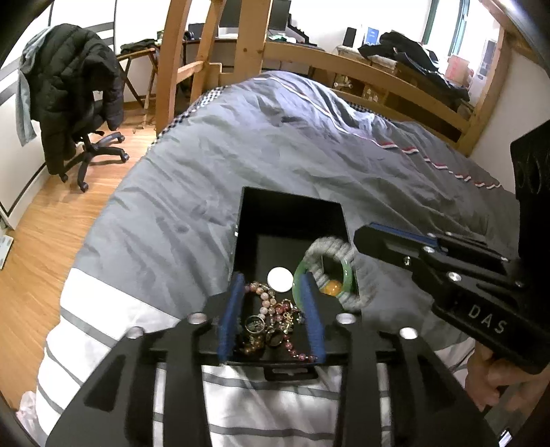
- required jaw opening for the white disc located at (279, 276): 3.0 centimeters
